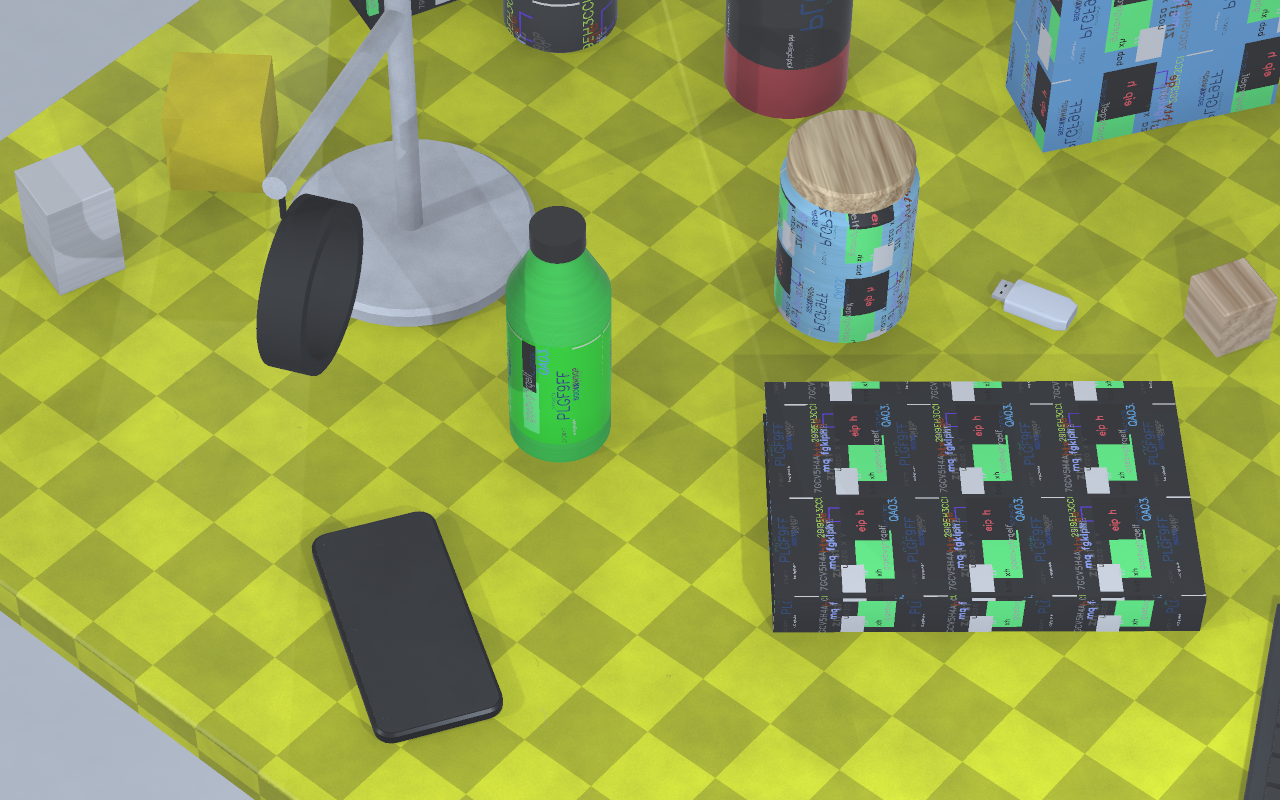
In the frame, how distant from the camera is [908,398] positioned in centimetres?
186.0

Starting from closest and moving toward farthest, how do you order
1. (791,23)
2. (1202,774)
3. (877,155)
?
(1202,774) < (877,155) < (791,23)

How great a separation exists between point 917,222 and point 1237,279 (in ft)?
0.640

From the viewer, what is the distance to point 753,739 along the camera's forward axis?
1.737 meters

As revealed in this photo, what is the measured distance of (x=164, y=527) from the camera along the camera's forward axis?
1829mm

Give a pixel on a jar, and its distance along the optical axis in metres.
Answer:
(846,226), 1.848 metres

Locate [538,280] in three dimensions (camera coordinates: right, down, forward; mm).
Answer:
(-53, -63, 1776)

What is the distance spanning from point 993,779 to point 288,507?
41.2 centimetres

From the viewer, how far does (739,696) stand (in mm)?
1755

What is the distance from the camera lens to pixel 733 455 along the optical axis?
186.7cm

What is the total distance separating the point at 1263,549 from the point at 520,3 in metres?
0.573

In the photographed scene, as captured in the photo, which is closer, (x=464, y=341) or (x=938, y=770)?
(x=938, y=770)

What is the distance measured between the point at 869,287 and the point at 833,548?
0.571ft

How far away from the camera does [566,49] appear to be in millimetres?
2078

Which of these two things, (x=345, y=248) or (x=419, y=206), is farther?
(x=419, y=206)

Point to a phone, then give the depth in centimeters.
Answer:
(406, 627), 177.4 centimeters

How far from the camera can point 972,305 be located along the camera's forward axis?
1946 mm

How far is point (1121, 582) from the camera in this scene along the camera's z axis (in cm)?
177.4

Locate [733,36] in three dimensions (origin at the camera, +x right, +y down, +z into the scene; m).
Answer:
(0.056, -0.218, 2.027)
